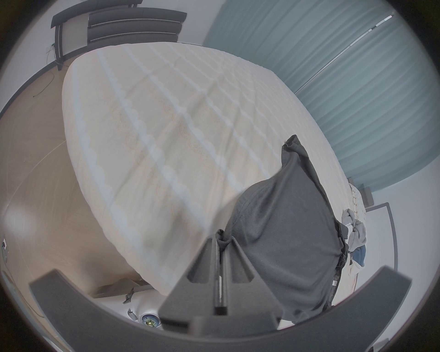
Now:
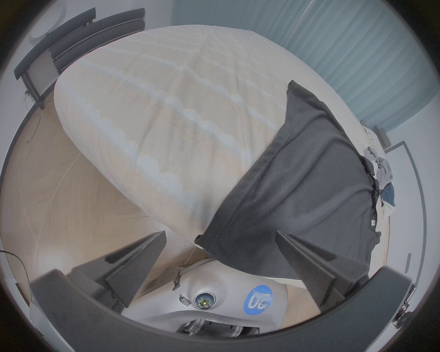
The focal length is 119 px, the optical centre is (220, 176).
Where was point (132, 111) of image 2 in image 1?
[117, 152]
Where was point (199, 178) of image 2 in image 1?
[159, 240]
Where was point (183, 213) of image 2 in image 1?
[140, 263]
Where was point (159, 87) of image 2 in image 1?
[150, 131]
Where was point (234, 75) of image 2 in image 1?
[230, 130]
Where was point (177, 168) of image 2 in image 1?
[142, 227]
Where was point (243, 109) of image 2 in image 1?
[223, 174]
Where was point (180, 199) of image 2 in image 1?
[139, 252]
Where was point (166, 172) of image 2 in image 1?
[132, 228]
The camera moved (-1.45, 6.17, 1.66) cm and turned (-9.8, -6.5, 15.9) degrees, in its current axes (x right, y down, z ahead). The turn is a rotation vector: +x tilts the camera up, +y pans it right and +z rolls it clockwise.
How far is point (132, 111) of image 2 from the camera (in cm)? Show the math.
In image 1: (117, 152)
Lens distortion: too large to triangulate
Depth by eye ≈ 11.1 cm
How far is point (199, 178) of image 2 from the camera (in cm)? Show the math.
In image 1: (159, 240)
Lens distortion: too large to triangulate
Depth by eye ≈ 11.2 cm
